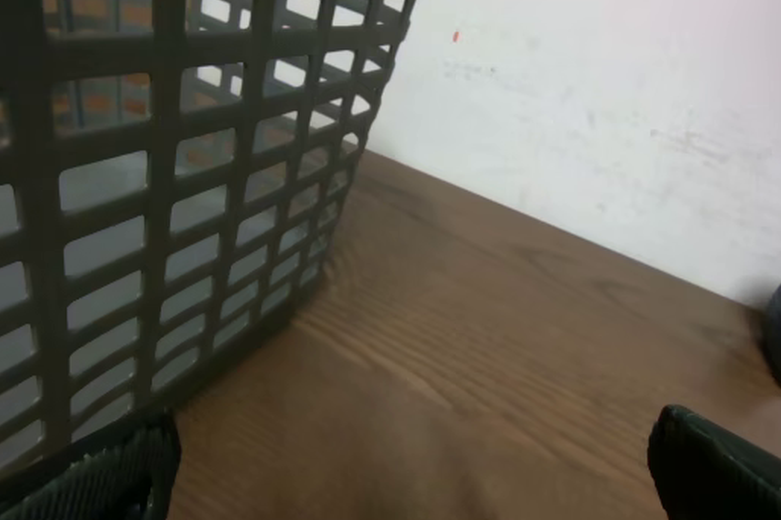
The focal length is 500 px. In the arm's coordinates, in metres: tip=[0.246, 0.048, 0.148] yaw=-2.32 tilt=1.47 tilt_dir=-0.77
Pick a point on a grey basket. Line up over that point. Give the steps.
Grey basket: at (149, 114)
Where the gripper would land: below the picture
Offset right in the picture ≈ -0.081 m
Offset up in the picture ≈ 0.075 m
Picture right, in the arm's axes = (cos(yaw), sin(yaw)) = (cos(-2.32), sin(-2.32)) = (-0.681, -0.732)
Picture up, in the arm's axes = (-sin(yaw), cos(yaw)) = (0.732, -0.681)
Move = offset right · picture right + offset up · picture up = -0.081 · (-0.681, -0.732) + 0.075 · (0.732, -0.681) = (0.110, 0.008) m
New position = tip + move = (0.246, 0.048) + (0.110, 0.008) = (0.356, 0.056) m
Length of the move = √(0.110² + 0.008²) = 0.110 m
Lined up before moving (within 0.02 m)? 0.110 ≥ 0.02, so no
